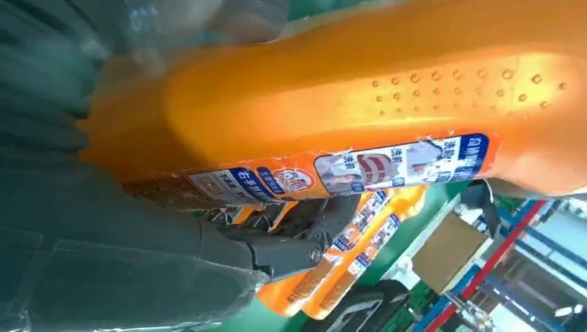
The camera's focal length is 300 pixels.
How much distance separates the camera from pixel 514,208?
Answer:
The camera is 225.5cm from pixel 514,208.
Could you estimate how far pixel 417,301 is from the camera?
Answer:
Roughly 232.4cm.
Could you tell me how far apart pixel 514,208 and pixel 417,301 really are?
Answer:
It comes to 102.4cm.
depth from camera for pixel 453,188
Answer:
Looks like 73.9cm.
